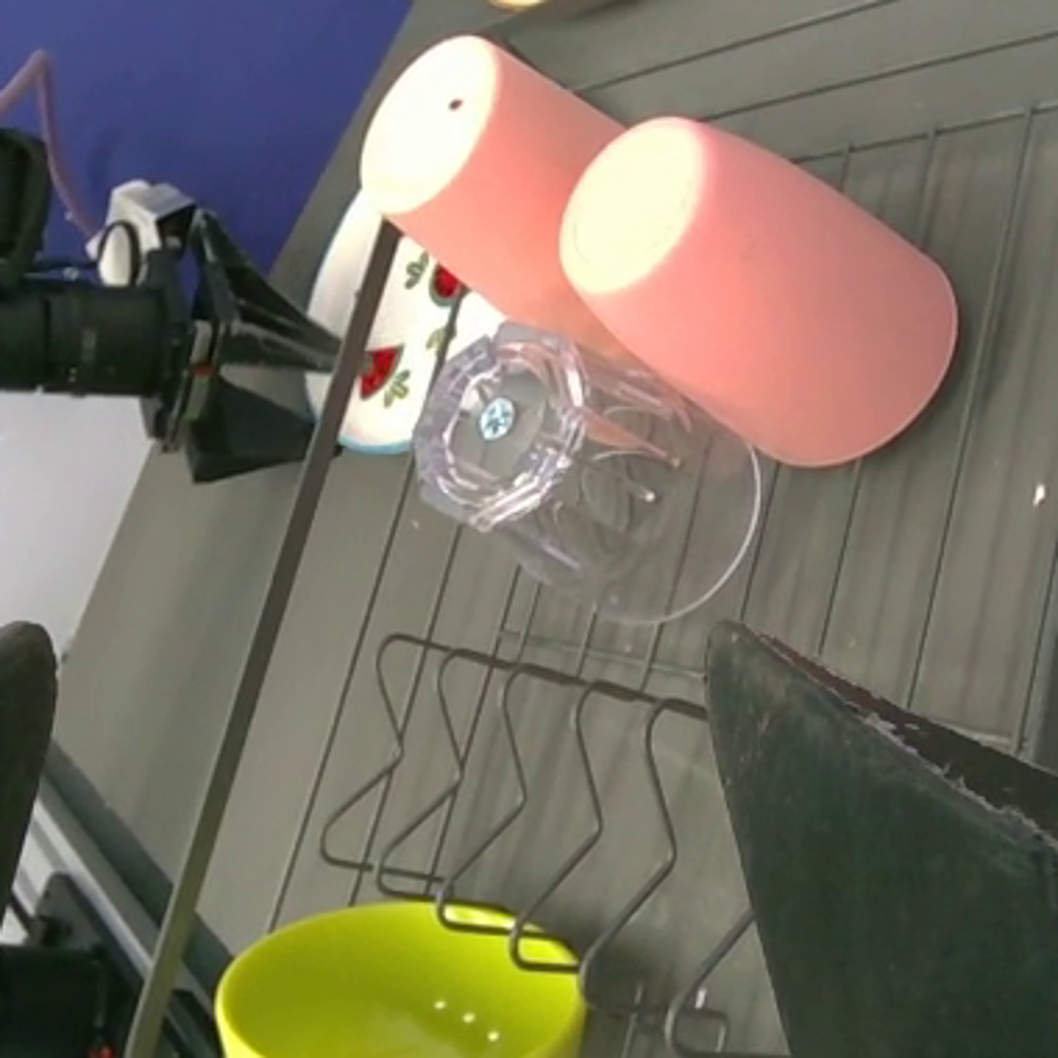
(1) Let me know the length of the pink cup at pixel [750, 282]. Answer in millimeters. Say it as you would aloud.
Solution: One hundred twenty-two millimetres.
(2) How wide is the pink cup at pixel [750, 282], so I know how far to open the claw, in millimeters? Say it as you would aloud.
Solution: Sixty-seven millimetres.
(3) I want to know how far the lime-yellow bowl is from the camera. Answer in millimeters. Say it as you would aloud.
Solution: Three hundred fifty-seven millimetres.
